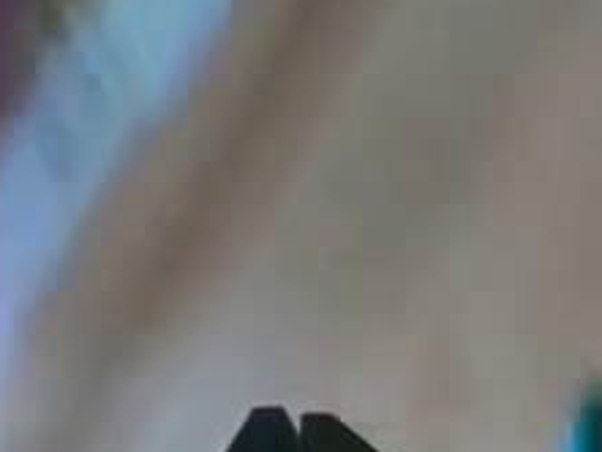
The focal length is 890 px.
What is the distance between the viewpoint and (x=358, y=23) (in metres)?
0.176

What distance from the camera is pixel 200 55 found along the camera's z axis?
0.179 m

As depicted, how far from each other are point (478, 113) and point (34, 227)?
93 mm

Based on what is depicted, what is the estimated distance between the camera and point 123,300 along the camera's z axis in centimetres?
18.3

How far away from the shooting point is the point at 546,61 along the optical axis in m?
0.173

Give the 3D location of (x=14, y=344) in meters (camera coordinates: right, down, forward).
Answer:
(-0.062, 0.026, 0.186)

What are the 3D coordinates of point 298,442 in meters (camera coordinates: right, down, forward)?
(0.000, 0.024, 0.094)

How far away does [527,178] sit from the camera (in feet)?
0.574

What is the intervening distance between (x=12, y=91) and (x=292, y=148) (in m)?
0.058

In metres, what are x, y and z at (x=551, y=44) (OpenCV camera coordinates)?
(0.047, -0.034, 0.173)

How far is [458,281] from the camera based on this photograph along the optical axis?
177 millimetres

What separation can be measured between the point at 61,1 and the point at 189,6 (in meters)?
0.025

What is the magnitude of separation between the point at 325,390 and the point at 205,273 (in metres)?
0.035

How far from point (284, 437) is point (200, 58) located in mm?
101

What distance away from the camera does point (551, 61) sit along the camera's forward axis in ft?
0.569

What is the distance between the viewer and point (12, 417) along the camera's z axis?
0.614 feet

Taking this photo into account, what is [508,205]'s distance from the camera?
176mm

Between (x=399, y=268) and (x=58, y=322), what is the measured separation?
73 mm
